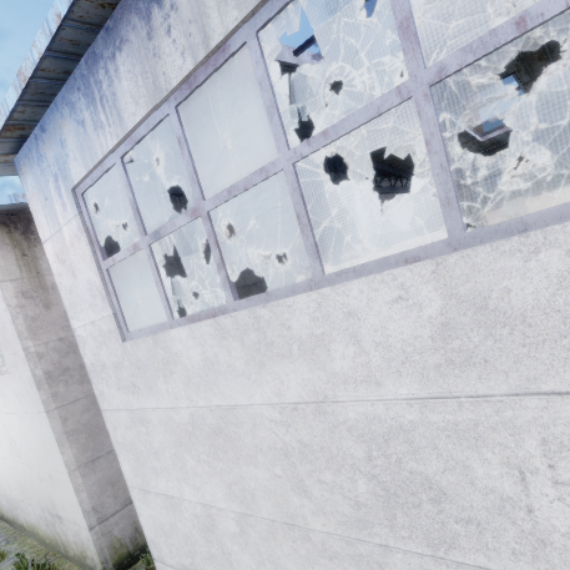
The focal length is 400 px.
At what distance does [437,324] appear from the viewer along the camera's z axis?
2664mm

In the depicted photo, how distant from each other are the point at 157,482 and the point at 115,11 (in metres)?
5.65

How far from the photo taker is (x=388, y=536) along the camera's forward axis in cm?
319

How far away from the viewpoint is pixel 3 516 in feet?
42.6

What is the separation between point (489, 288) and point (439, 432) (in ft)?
3.58

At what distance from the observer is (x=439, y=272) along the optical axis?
103 inches

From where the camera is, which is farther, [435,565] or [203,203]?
[203,203]

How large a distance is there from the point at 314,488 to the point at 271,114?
3308 mm

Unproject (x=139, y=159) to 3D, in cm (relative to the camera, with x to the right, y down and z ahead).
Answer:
(-264, -223, 755)

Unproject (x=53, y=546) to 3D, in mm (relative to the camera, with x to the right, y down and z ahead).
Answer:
(-6160, 6970, 9893)

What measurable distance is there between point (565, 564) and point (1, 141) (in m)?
7.49

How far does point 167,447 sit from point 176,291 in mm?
3233

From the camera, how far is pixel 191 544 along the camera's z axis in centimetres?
531

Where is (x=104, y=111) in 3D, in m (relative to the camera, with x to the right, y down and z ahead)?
(-1.96, -1.84, 4.58)

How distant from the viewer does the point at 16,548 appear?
425 inches

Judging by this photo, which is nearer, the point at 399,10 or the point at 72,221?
the point at 399,10

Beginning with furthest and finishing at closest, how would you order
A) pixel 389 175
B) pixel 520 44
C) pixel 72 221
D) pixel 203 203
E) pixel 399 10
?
pixel 389 175, pixel 520 44, pixel 72 221, pixel 203 203, pixel 399 10

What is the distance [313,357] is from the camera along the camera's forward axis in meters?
3.36

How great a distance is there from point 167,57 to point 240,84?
3.11 meters

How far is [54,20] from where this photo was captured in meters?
4.09

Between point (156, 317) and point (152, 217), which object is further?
point (152, 217)

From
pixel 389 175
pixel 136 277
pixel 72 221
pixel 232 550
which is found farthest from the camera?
pixel 389 175

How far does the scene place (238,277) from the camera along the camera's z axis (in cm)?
892
